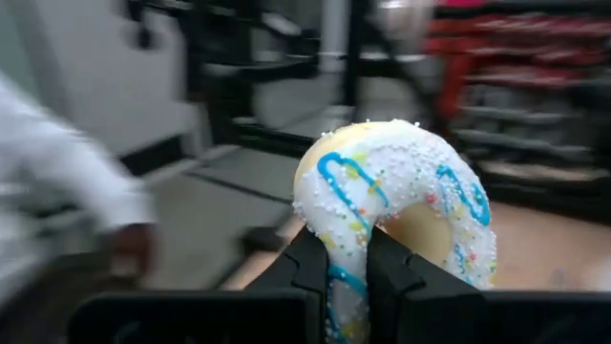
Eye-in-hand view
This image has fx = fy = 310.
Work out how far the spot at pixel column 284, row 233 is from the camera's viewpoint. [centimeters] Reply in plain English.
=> The distance from the camera to the spot at pixel column 284, row 233 is 34.1 centimeters.
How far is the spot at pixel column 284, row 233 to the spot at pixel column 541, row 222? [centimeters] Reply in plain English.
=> The direct distance between the spot at pixel column 284, row 233 and the spot at pixel column 541, row 222 works out to 30.6 centimeters.
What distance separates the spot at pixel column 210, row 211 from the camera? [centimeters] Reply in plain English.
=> From where the picture was taken, the spot at pixel column 210, row 211 is about 181.2 centimeters away.
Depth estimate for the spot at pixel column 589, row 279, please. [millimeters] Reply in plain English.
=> Seen from the camera, the spot at pixel column 589, row 279 lies at a depth of 282 millimeters.
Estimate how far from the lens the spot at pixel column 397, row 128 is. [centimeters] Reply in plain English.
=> The distance between the lens and the spot at pixel column 397, row 128 is 8.7 centimeters.
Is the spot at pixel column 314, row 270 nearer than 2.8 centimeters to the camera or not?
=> no
